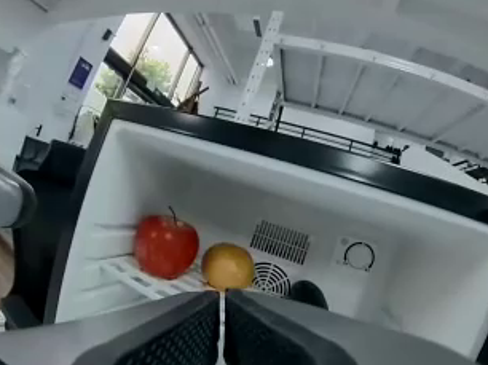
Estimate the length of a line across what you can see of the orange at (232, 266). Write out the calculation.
Actual size ≈ 6.3 cm
Edges: (201, 266), (254, 266)
Size in the image = 254 - 201 = 53 px
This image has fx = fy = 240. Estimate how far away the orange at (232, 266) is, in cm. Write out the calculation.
Distance from the camera = focal length · actual size / size in the image = 240 · 6.3 / 53 = 28.5 cm
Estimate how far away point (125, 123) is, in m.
0.23
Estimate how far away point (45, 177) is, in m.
0.82
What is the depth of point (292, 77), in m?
1.12
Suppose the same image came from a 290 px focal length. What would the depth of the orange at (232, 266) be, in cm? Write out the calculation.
Distance from the camera = focal length · actual size / size in the image = 290 · 6.3 / 53 = 34.5 cm
